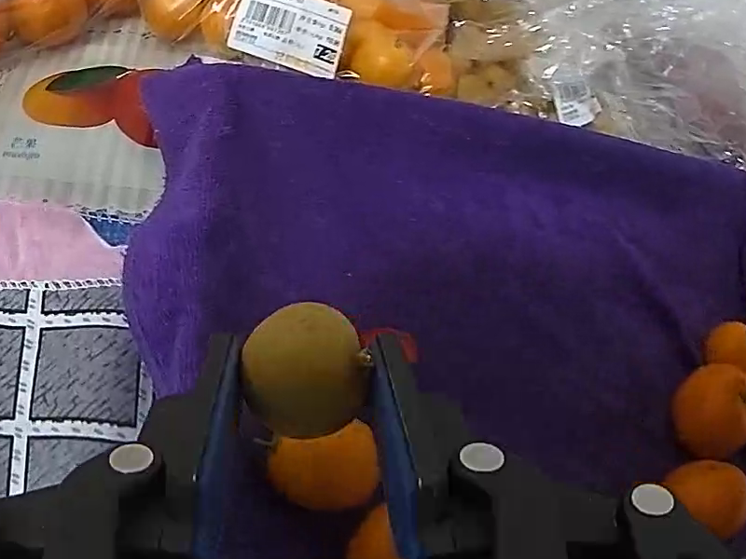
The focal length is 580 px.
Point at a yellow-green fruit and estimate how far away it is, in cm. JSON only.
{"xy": [304, 374], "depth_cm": 10.4}
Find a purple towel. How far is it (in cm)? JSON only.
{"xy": [558, 270], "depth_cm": 24.2}
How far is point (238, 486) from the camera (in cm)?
14.4
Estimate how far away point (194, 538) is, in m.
0.065
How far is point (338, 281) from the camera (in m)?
0.212
